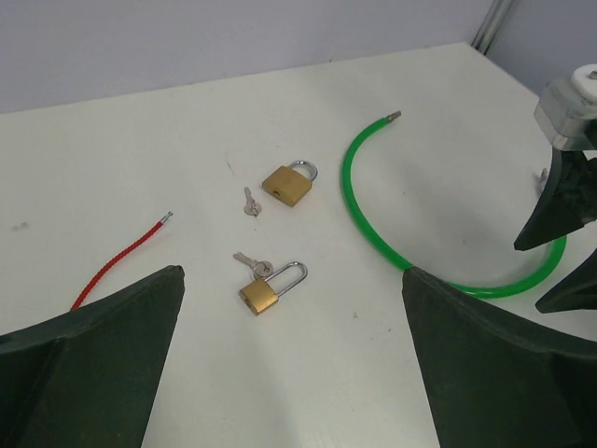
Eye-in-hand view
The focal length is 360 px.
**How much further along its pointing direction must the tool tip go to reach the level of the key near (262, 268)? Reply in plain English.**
Counting only the direction the gripper points, the key near (262, 268) is ahead of the jaw tips by 0.130 metres.

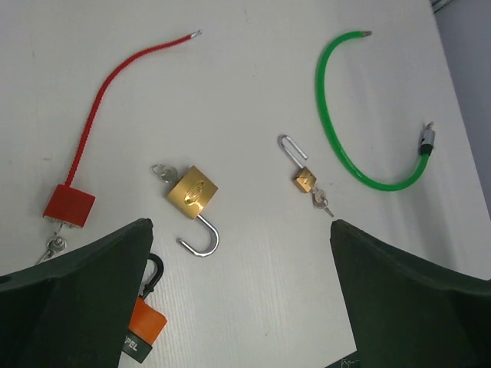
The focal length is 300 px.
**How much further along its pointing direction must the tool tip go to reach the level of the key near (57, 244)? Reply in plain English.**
Counting only the direction the gripper points, the key near (57, 244) is ahead of the jaw tips by 0.051 metres.

